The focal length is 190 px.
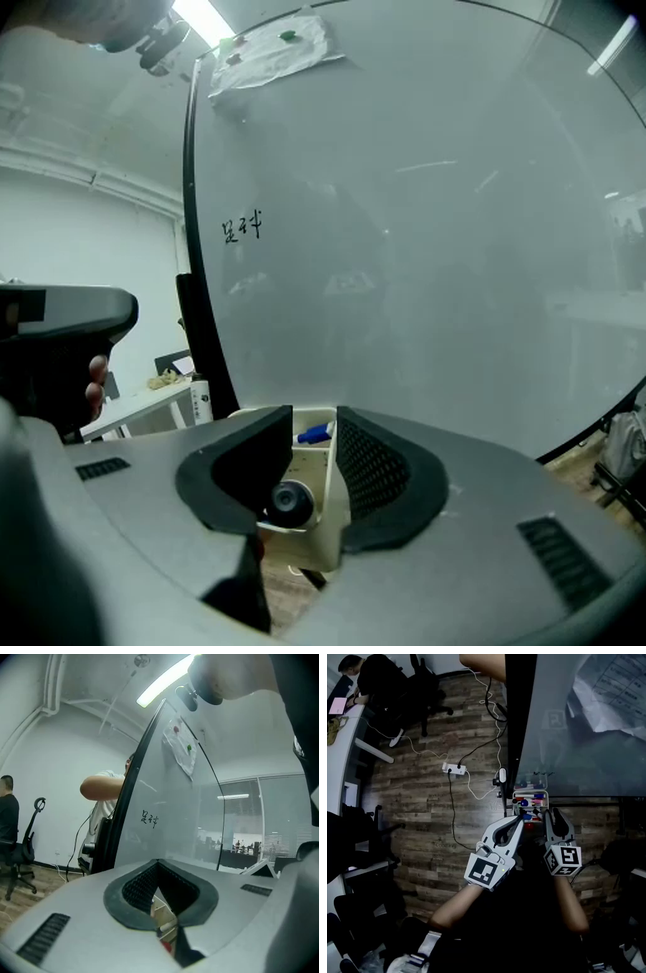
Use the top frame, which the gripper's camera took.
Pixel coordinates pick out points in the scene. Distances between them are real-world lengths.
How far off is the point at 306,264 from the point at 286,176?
96mm

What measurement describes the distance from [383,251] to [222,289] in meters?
0.165

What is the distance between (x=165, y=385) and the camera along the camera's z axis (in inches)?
54.96

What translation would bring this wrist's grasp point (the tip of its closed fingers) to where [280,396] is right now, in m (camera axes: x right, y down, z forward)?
(-0.030, 0.028, 0.084)

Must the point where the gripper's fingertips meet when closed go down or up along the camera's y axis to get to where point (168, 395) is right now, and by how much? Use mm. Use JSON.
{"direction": "down", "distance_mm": 538}

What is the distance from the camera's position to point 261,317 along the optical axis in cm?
18.3

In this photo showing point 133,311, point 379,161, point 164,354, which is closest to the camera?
point 133,311

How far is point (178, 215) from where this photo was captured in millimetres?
1971

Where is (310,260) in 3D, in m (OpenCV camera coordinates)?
(-0.012, -0.056, 0.166)

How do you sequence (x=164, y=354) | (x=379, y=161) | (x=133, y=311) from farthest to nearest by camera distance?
(x=164, y=354), (x=379, y=161), (x=133, y=311)

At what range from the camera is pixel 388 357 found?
0.163 metres

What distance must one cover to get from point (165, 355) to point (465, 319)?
8.391ft

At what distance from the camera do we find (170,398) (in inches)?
46.51

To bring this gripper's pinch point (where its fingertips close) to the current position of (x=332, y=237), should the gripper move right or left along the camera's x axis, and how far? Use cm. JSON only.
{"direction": "right", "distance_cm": 2.3}

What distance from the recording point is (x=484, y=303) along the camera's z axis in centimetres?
14.6

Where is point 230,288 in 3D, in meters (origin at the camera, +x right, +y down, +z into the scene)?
(-0.098, -0.037, 0.185)

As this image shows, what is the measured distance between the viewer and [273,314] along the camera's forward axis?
180mm

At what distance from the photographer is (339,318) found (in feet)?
0.553

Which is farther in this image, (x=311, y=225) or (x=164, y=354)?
(x=164, y=354)

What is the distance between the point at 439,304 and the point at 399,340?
0.150 ft

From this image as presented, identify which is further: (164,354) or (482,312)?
(164,354)

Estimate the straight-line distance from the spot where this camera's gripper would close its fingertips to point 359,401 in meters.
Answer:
0.088

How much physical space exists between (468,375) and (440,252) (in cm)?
11.1

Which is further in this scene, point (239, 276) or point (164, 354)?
point (164, 354)

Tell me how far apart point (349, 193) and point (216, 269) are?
0.157 metres

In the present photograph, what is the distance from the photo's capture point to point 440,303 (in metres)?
0.147

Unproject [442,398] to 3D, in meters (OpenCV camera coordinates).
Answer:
(0.113, 0.071, 0.159)
